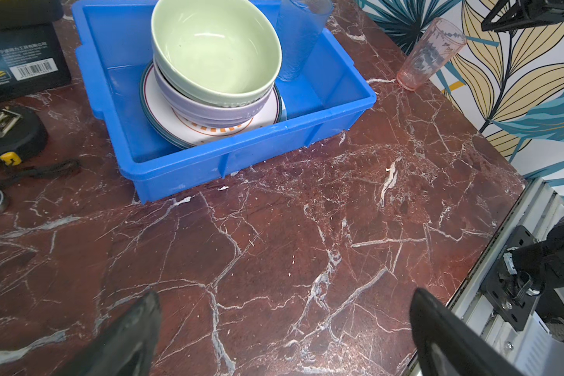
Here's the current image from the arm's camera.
Question: When you look at this picture and think about how far things are from the camera, which would you say is nearer, the lavender bowl seen at (x=212, y=116) or the plastic bin seen at (x=328, y=97)?
Answer: lavender bowl

Question: Looking at the picture, what's the actual width of the pinkish tumbler seen at (x=442, y=40) (cm)?
Answer: 7.5

Question: closest to cam between the bluish tumbler seen at (x=307, y=6) and the tape measure seen at (x=5, y=136)?
Answer: tape measure

Question: Is it the pinkish tumbler seen at (x=442, y=40) or the pale green bowl seen at (x=217, y=45) that's closer to the camera?
Answer: pale green bowl

Question: Calculate the distance from the pinkish tumbler seen at (x=442, y=40) to the pale green bowl seen at (x=217, y=45). Use cm.
Answer: 46.9

